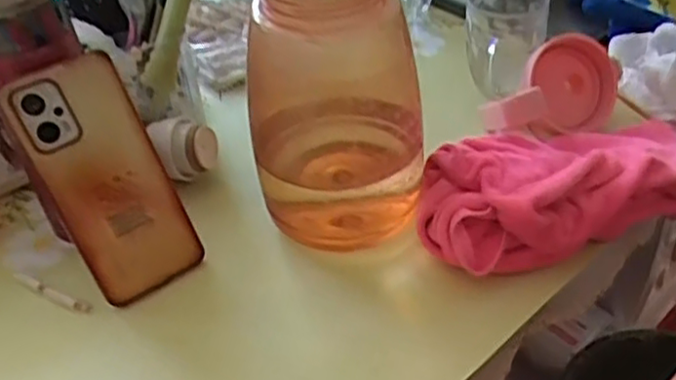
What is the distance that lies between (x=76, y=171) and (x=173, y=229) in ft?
0.245

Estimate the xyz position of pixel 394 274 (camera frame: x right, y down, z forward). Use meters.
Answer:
(0.042, 0.063, 0.515)

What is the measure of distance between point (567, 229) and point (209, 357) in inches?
10.38

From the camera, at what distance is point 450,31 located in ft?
2.684

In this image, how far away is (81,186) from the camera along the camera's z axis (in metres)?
0.491

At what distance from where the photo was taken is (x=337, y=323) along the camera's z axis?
498 mm

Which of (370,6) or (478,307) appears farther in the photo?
(478,307)

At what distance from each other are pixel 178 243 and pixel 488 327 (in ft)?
0.760

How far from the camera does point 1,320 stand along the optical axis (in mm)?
508

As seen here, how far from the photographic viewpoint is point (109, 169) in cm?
49.7

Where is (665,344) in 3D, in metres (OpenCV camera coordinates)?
(0.350, 0.165, 0.705)

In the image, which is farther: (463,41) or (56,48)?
(463,41)

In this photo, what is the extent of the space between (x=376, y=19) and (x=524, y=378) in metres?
0.538

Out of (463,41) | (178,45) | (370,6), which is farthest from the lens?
(463,41)

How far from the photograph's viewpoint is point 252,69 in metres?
0.485

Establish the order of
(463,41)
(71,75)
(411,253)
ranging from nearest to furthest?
(71,75) < (411,253) < (463,41)

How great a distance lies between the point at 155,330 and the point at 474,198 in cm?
24.3

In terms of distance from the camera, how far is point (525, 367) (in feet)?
2.669

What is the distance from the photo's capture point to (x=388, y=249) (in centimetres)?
52.5

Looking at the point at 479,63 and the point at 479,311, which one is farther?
the point at 479,63

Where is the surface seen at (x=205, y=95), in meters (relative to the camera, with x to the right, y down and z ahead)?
(-0.133, -0.096, 0.731)

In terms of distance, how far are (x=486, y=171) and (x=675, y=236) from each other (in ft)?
1.315

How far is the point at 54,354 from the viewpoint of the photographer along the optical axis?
1.578 ft
